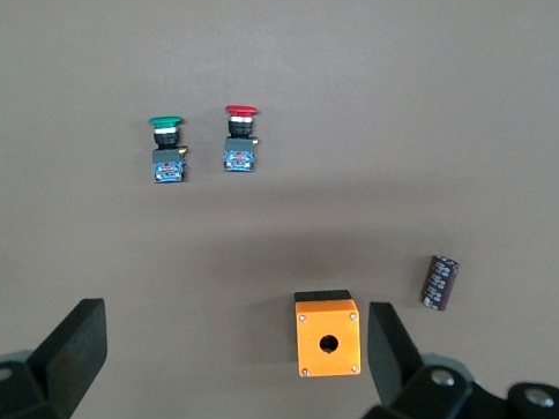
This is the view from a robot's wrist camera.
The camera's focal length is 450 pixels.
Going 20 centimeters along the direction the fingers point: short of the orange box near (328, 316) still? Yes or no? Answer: Yes
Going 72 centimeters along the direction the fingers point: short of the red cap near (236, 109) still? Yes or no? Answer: No
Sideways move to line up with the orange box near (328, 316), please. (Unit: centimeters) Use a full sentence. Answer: I need to move sideways to line up with the orange box near (328, 316), and the move is 8.1 centimeters to the right.
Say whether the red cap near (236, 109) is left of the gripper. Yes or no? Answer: Yes
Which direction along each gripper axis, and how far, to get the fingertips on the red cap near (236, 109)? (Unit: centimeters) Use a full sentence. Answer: Using the gripper's own axes, the move from the fingertips to the red cap near (236, 109) is 2.7 centimeters to the left, 6.6 centimeters up and 38.3 centimeters forward.
